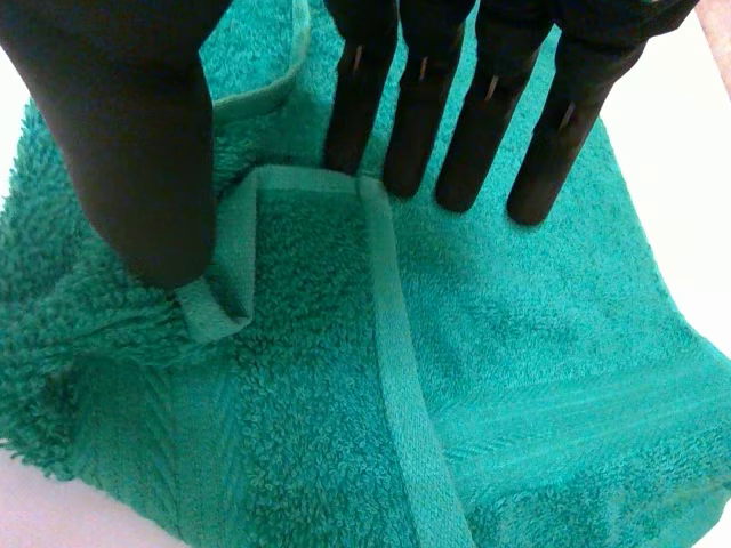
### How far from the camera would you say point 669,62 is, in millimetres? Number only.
468

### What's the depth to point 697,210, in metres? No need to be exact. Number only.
0.38

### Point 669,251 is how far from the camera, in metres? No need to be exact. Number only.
0.32

